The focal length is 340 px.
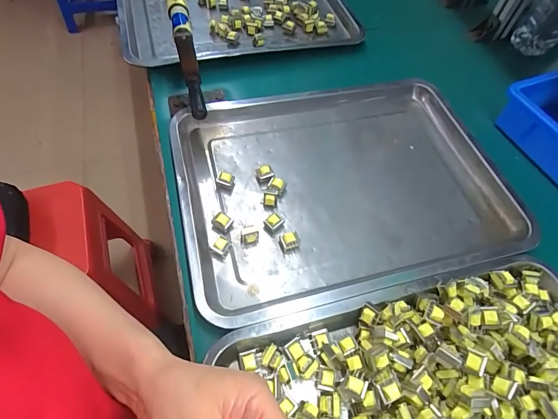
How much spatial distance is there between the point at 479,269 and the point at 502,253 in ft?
0.11

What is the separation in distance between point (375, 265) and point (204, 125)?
0.28 metres

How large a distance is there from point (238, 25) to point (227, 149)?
0.860 feet

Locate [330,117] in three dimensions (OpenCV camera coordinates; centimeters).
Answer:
(7.3, -13.2, 48.5)

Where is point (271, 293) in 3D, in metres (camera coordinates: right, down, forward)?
(-0.007, 0.088, 0.356)

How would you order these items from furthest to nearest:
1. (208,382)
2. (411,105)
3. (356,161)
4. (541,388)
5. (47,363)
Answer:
1. (411,105)
2. (356,161)
3. (541,388)
4. (208,382)
5. (47,363)

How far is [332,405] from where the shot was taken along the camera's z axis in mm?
294

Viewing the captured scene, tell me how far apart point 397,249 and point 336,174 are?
12.1 centimetres

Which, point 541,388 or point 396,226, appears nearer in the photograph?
point 541,388

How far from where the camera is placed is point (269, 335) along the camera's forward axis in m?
0.32

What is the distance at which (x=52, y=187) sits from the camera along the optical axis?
0.74 meters

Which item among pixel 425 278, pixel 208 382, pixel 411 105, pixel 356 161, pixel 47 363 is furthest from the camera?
pixel 411 105

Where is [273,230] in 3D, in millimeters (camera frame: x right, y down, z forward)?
(-6, 24, 392)

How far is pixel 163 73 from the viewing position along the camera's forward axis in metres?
0.50

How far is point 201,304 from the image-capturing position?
0.33 meters

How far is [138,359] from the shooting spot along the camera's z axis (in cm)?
24.7

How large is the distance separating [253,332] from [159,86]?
38.4 centimetres

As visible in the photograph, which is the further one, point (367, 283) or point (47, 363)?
point (367, 283)

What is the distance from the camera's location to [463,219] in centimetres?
41.2

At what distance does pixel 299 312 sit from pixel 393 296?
0.10 metres

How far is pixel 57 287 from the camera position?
29.7 cm

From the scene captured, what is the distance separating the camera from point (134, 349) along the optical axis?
0.25m

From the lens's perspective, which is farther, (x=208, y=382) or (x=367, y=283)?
(x=367, y=283)
